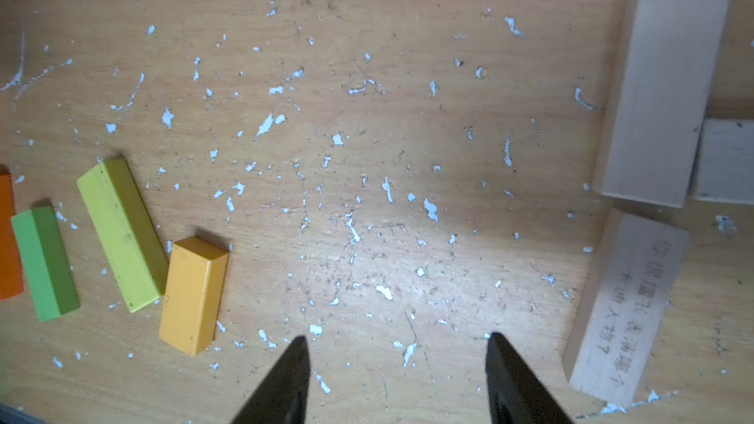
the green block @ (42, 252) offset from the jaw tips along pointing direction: 11.7 centimeters
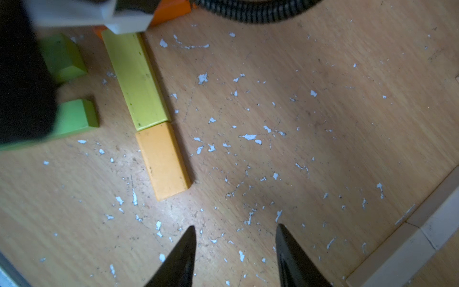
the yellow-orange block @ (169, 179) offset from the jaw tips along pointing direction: 4.9 centimeters
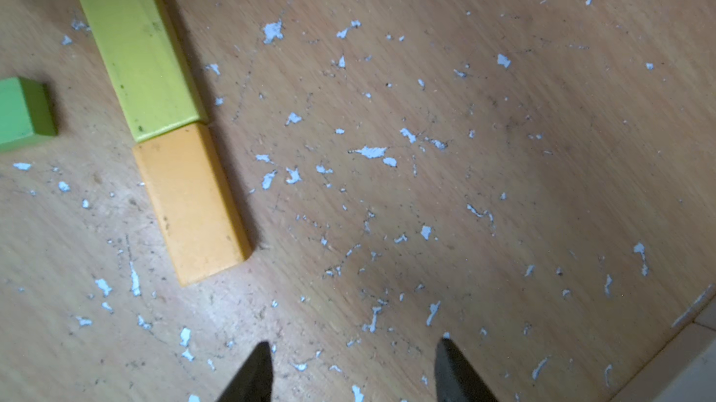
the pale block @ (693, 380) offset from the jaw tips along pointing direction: 3.9 centimeters
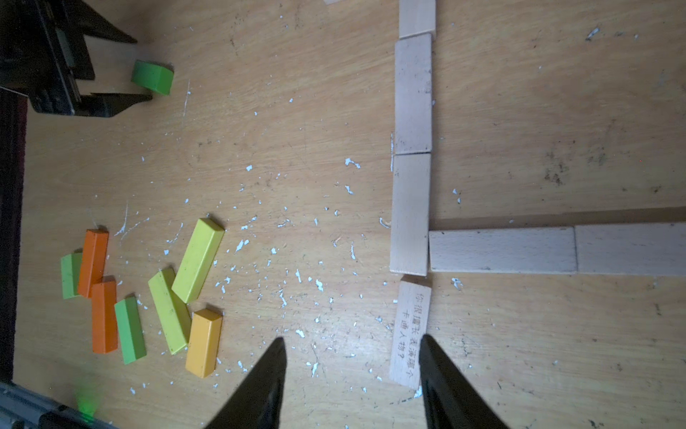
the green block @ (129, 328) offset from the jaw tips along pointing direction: 14.9 centimeters
